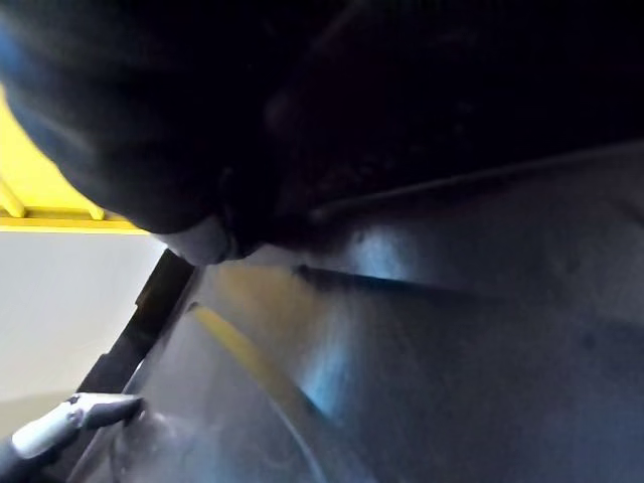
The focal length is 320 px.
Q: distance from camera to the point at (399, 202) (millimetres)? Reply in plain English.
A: From where the picture was taken, the point at (399, 202) is about 81 millimetres away.
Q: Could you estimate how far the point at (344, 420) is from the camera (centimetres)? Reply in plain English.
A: Looking through the camera, the point at (344, 420) is about 7.7 centimetres away.
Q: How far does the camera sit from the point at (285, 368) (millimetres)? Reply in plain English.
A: The estimated depth of the point at (285, 368) from the camera is 104 millimetres.
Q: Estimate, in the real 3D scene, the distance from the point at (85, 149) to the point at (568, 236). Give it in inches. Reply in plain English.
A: The distance separating the point at (85, 149) and the point at (568, 236) is roughly 3.5 inches.
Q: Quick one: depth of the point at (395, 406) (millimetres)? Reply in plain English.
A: Seen from the camera, the point at (395, 406) lies at a depth of 63 millimetres.
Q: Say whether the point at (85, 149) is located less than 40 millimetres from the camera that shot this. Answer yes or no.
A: No
